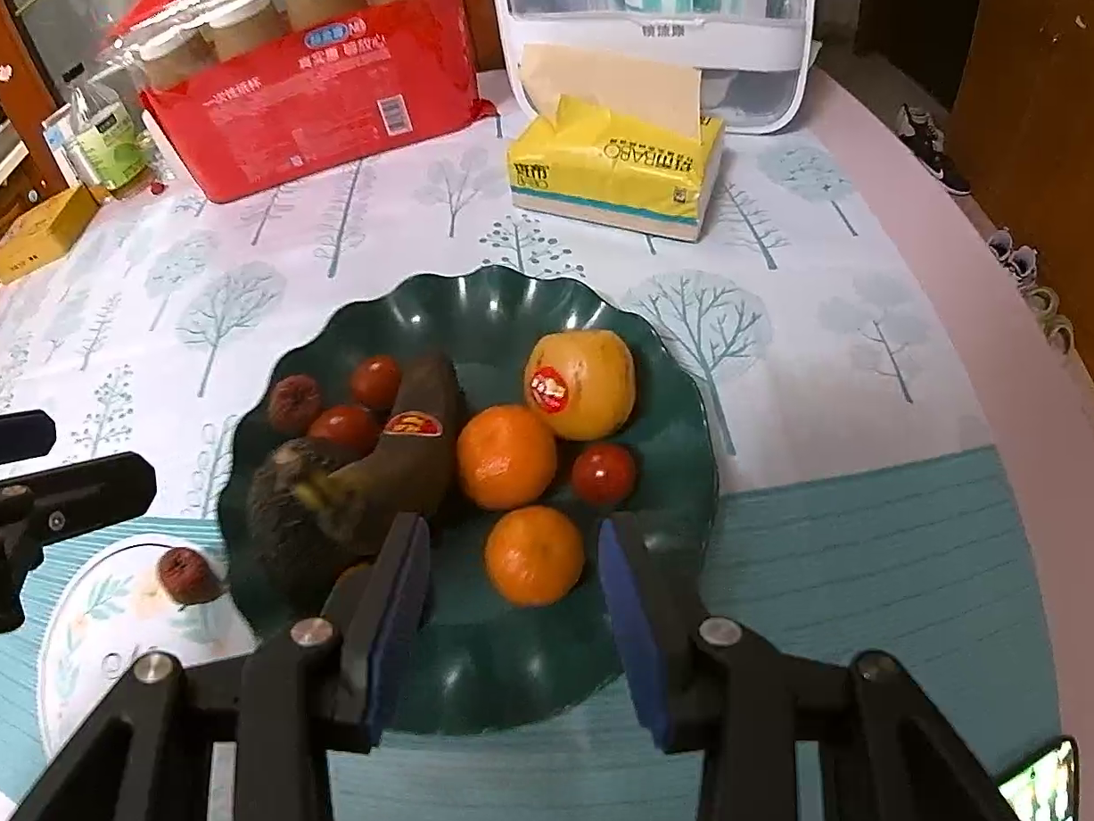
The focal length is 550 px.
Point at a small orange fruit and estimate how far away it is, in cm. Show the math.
Position in the image: (533, 546)
Edge pixels: (484, 556), (583, 556)
Size in pixels = 583 - 484 = 99 px
True size: about 3.8 cm
Distance from the camera = focal length * true size / size in pixels = 550 * 3.8 / 99 = 21.1 cm
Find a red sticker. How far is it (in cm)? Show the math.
Position in the image: (414, 421)
Edge pixels: (387, 421), (442, 424)
Size in pixels = sqrt((442 - 387)^2 + (424 - 421)^2) = 55 px
True size: about 2.3 cm
Distance from the camera = focal length * true size / size in pixels = 550 * 2.3 / 55 = 23.0 cm
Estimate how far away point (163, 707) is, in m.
0.056
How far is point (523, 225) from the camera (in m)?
0.362
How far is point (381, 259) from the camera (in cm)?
36.5
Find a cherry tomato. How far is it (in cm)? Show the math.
Position in the image: (602, 474)
Edge pixels: (571, 474), (637, 474)
Size in pixels = 637 - 571 = 66 px
True size: about 2.8 cm
Distance from the camera = focal length * true size / size in pixels = 550 * 2.8 / 66 = 23.3 cm
